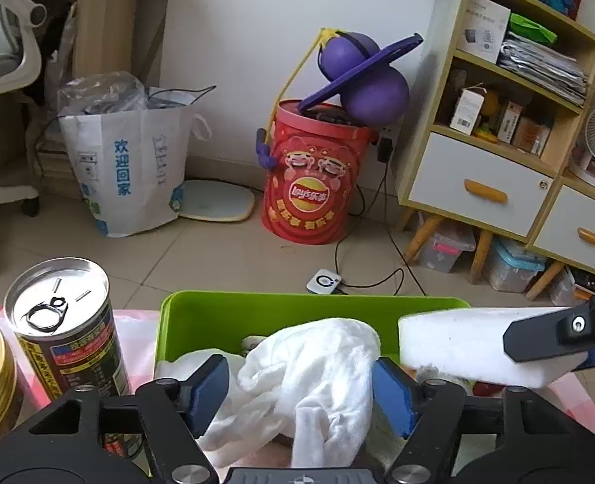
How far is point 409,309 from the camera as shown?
298 mm

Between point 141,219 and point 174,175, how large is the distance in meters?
0.15

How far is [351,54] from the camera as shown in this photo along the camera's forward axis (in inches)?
31.29

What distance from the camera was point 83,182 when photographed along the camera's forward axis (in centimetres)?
86.7

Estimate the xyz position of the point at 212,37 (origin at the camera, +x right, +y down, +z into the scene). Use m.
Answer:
(-0.260, -0.639, 1.016)

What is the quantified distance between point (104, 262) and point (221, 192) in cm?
47.0

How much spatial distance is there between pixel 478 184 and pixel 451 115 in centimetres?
18.2

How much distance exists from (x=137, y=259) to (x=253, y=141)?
0.53m

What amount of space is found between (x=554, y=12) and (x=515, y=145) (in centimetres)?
41.2

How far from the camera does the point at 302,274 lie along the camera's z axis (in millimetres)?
928

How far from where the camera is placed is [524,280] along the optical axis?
1.01 m

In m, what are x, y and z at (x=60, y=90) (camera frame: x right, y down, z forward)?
(-0.607, -0.408, 0.767)

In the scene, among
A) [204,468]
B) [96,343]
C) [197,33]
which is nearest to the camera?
[204,468]

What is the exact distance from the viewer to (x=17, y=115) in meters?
1.19

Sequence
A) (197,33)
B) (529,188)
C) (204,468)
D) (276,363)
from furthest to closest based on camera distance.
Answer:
(197,33)
(529,188)
(276,363)
(204,468)

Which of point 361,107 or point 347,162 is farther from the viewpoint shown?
point 347,162

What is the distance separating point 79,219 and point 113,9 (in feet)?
2.14

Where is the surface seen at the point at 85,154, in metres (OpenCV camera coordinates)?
(-0.530, -0.232, 0.813)

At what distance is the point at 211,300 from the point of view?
0.26 m

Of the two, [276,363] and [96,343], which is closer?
[96,343]

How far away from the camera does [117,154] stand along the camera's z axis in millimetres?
825

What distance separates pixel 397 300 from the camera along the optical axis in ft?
0.95

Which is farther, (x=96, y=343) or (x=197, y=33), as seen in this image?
(x=197, y=33)
